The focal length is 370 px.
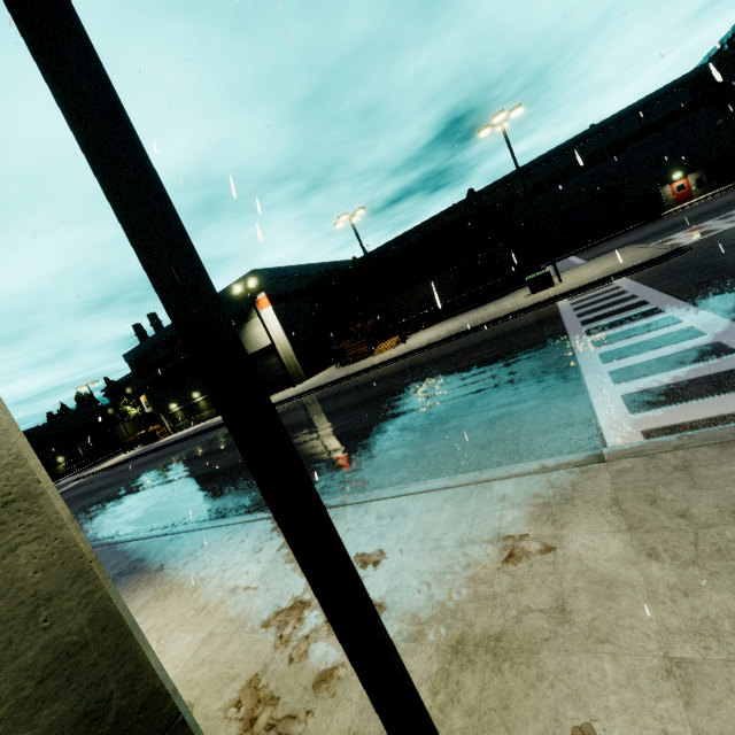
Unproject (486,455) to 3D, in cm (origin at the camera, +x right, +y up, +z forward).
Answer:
(217, -160, 671)

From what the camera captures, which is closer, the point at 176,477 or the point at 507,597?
the point at 507,597

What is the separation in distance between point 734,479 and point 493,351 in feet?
34.8

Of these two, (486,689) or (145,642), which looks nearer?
(145,642)

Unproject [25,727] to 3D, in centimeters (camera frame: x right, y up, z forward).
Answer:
(-126, -133, 136)

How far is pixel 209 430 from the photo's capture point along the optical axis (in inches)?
1247

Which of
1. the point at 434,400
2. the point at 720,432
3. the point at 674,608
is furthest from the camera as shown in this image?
the point at 434,400

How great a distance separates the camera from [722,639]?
8.00ft

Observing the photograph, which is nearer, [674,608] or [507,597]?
[674,608]

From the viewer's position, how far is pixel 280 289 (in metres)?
35.1

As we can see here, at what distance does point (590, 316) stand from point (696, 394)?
7.83 meters

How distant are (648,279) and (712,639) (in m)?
15.3

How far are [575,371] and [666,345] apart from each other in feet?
5.81

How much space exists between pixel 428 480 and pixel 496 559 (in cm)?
225

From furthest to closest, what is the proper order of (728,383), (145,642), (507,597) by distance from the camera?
(728,383) → (507,597) → (145,642)

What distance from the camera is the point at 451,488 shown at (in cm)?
564

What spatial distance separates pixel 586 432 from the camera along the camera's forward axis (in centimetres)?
599

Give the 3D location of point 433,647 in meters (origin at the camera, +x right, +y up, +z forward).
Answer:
(0.59, -2.50, 3.29)

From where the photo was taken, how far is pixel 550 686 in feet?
8.57

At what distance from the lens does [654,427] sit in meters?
5.34

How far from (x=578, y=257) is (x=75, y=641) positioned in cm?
4076

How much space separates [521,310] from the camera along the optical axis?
748 inches

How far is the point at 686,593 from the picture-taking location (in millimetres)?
2803
